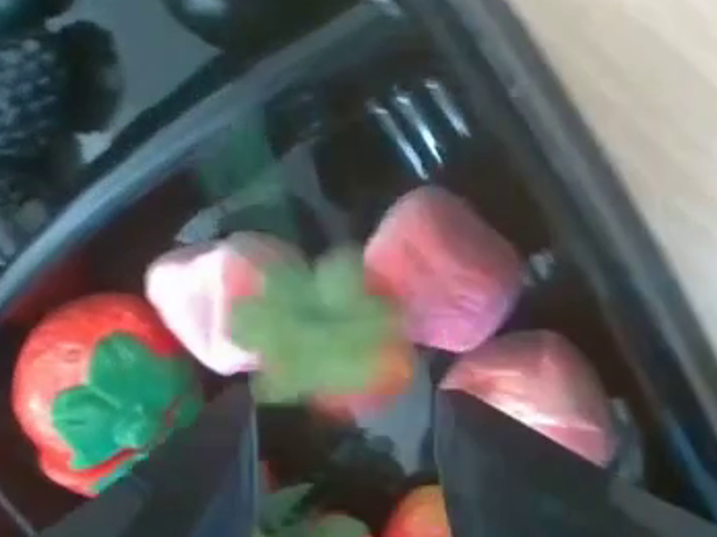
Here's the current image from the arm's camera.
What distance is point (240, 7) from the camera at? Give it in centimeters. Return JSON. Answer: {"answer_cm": 10.7}
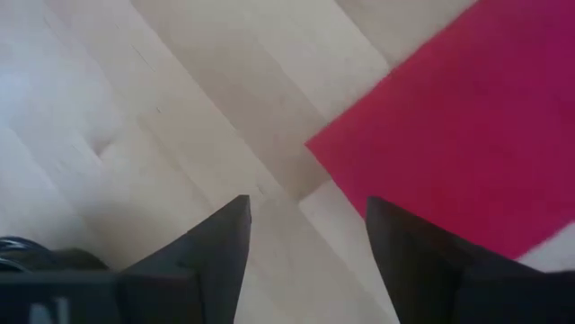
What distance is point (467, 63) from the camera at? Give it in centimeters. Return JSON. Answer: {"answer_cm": 13.7}
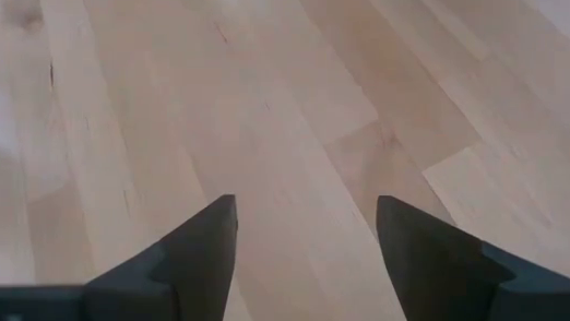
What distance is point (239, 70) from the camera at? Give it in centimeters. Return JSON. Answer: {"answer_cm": 28.7}
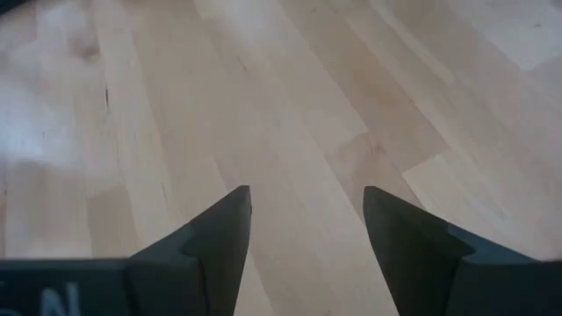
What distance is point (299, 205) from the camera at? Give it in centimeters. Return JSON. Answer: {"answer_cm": 23.6}
